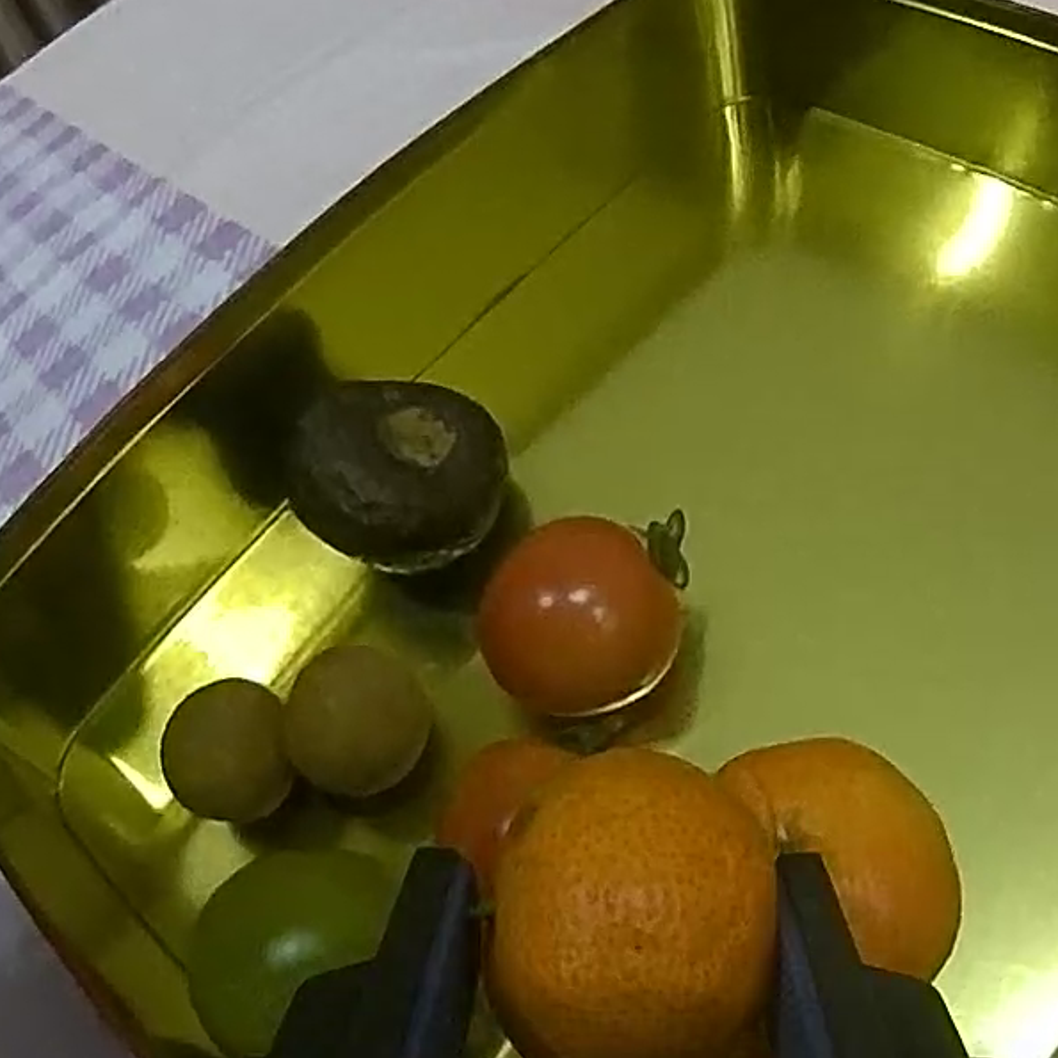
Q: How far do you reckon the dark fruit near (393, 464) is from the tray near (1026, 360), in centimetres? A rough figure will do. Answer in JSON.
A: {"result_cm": 12}
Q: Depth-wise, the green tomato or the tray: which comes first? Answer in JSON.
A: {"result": "green tomato"}
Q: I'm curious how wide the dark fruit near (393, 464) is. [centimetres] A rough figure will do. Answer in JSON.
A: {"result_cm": 4}
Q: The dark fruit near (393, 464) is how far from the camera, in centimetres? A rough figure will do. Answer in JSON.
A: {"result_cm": 18}
